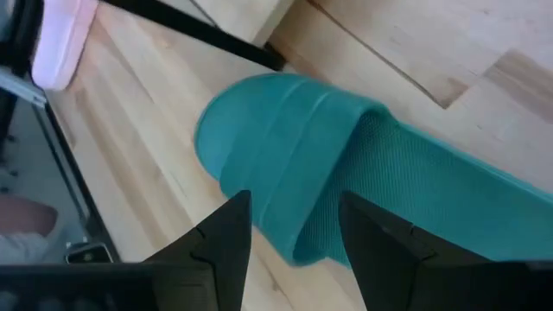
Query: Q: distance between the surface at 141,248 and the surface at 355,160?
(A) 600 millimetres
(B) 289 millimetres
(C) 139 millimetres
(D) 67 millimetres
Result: (B)
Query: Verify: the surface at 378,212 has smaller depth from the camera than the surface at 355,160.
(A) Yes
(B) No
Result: (A)
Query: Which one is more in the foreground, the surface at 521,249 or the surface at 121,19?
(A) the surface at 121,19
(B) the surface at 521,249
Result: (B)
